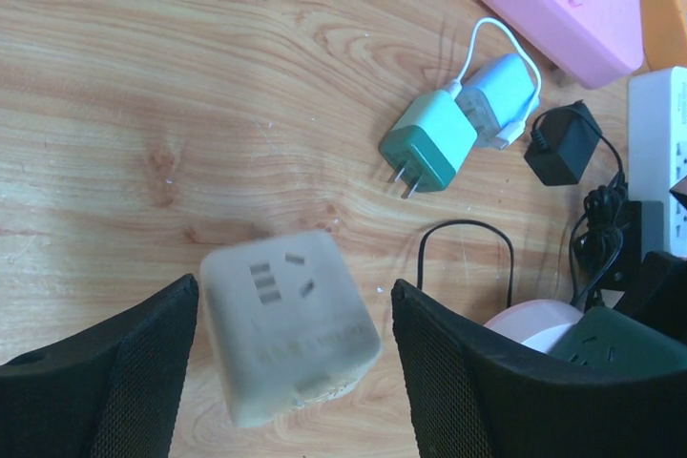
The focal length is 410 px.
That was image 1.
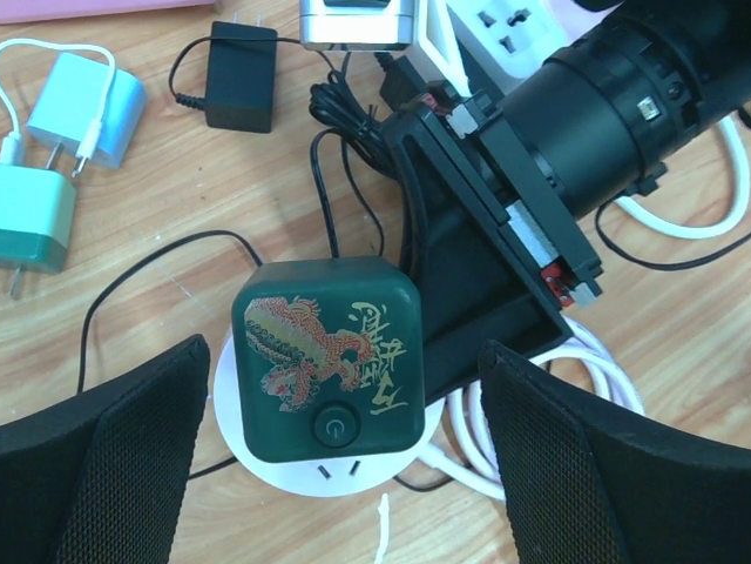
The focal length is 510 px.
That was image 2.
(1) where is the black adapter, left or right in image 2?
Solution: Left.
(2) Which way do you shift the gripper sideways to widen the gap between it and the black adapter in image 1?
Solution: Left.
